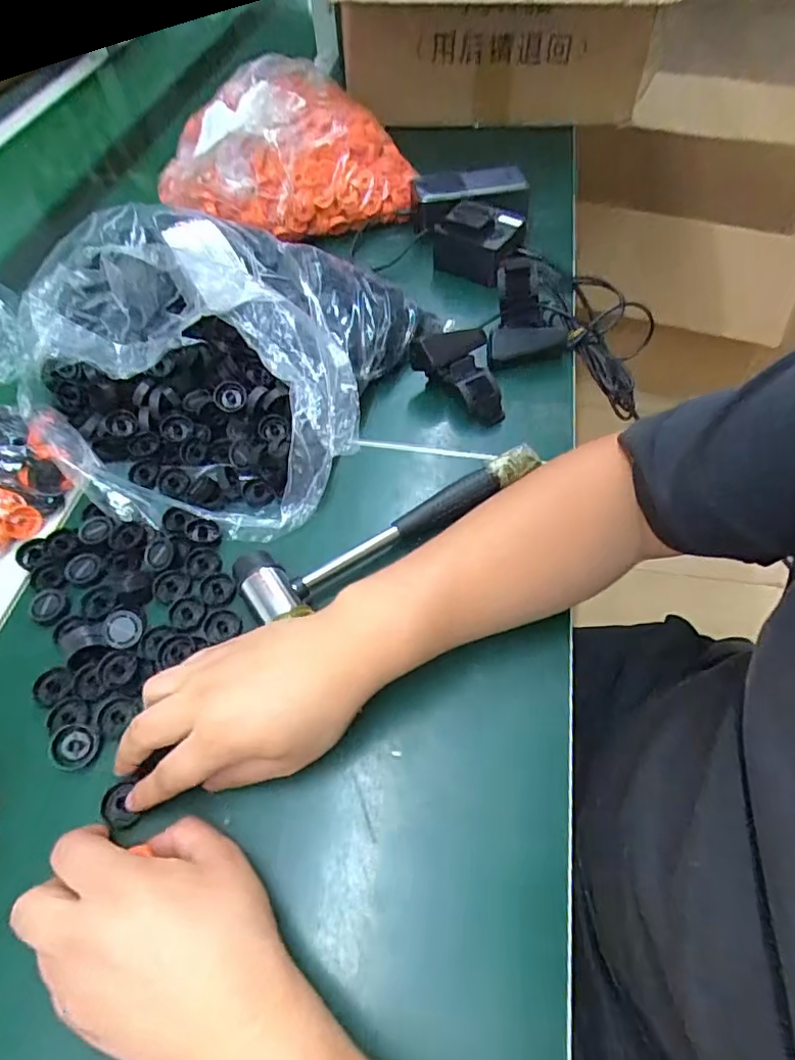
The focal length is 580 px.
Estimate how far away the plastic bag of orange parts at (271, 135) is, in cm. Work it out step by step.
Edge pixels: (159, 176), (416, 176)
Actual size: about 30.8 cm
Size in the image = 416 - 159 = 257 px
Distance = focal length * actual size / size in the image = 580 * 30.8 / 257 = 69.5 cm
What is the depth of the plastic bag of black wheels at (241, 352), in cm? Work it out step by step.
Edge pixels: (17, 321), (416, 321)
Actual size: about 33.7 cm
Size in the image = 416 - 17 = 399 px
Distance = focal length * actual size / size in the image = 580 * 33.7 / 399 = 49.0 cm
